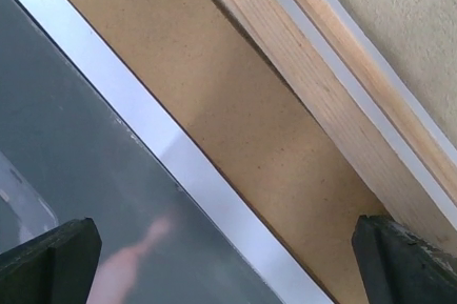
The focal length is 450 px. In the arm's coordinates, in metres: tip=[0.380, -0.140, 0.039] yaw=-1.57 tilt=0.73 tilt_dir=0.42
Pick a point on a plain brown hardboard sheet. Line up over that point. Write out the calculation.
Plain brown hardboard sheet: pixel (221, 94)
Going straight down, the gripper lands at: (246, 213)
Error right in the image ≈ -0.009 m
Error up in the image ≈ 0.042 m
Image right, in the arm's axes = (cos(yaw), sin(yaw)) = (cos(-1.57), sin(-1.57)) = (0.001, -1.000)
Image up, in the arm's axes = (-sin(yaw), cos(yaw)) = (1.000, 0.001)
Move = error right · image right + error up · image up = -0.009 · (0.001, -1.000) + 0.042 · (1.000, 0.001) = (0.042, 0.009) m
Target = tip + move = (0.380, -0.140) + (0.042, 0.009) = (0.422, -0.131) m
Length of the move = √(0.042² + 0.009²) = 0.043 m
Lined up before moving (within 0.02 m)? 0.043 ≥ 0.02, so no
